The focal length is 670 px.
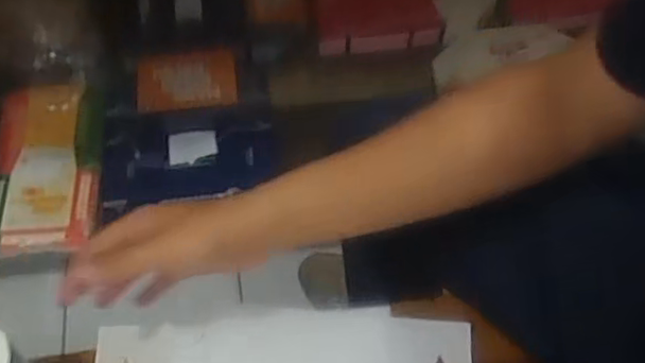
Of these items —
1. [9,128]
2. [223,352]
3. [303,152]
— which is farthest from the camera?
[9,128]

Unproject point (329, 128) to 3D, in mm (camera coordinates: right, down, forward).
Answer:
(12, -93, 1179)

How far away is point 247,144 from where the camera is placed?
1162mm

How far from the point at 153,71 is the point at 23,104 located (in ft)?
0.892

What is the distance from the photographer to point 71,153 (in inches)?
45.92

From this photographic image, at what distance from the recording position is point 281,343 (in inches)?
25.97

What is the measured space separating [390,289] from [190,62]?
0.759 m

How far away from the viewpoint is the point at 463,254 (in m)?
0.643

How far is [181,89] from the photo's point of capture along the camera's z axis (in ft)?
3.999

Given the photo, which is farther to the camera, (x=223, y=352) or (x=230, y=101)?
(x=230, y=101)

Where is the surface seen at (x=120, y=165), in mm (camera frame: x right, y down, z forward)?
(-345, -28, 1133)

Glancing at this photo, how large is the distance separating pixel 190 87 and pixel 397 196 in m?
0.798

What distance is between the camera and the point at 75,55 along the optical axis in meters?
1.321

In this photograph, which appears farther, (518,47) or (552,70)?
(518,47)

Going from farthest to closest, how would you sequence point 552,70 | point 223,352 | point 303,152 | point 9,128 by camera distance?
point 9,128
point 303,152
point 223,352
point 552,70

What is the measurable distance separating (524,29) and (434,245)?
2.384 feet

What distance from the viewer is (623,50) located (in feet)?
1.499

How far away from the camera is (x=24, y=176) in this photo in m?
1.152

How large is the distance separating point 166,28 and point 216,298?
0.795 metres

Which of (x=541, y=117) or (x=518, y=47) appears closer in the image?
(x=541, y=117)

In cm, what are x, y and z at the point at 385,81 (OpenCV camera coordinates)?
(12.5, -19.8, 131.7)

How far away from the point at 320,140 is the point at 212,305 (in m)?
0.541

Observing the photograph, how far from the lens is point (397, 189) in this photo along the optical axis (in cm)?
50.6
